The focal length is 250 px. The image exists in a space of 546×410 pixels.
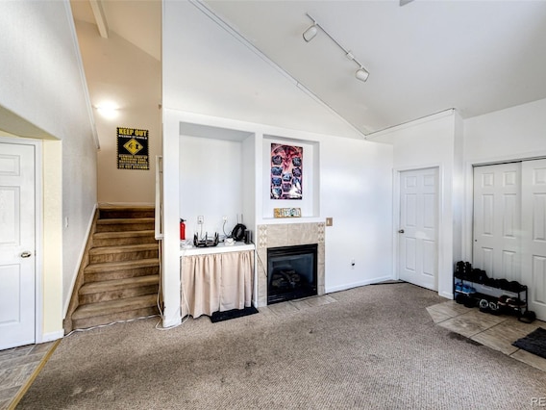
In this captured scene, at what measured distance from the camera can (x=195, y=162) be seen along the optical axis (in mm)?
3734

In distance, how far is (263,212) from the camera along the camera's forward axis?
3.99m

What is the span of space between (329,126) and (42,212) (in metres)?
4.05

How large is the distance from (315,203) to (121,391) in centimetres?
324

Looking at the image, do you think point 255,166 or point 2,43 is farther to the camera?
point 255,166

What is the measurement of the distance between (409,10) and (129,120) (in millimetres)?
5904

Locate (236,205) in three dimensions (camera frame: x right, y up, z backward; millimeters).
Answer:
(-560, -8, -4059)

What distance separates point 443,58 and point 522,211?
2.31 m

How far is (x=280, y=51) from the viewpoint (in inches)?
148

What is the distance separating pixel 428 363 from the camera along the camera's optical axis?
2.26m

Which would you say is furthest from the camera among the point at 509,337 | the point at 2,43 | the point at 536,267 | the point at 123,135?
the point at 123,135

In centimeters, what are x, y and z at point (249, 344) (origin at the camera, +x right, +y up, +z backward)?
(-24, -145, -264)

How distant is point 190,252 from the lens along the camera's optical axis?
3232 mm

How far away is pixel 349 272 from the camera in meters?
4.34

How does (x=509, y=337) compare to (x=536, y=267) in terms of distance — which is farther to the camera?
(x=536, y=267)

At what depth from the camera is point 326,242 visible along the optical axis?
4130 millimetres

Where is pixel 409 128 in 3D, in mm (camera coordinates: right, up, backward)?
(2435, 1361, -4374)

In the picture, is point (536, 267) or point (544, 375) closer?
point (544, 375)

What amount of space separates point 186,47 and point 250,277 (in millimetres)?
3211

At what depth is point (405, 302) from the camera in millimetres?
3635

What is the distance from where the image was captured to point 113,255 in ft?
12.8

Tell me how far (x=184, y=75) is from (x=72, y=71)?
142 centimetres

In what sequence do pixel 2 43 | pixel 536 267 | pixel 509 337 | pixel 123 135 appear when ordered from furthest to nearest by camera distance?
pixel 123 135 → pixel 536 267 → pixel 509 337 → pixel 2 43
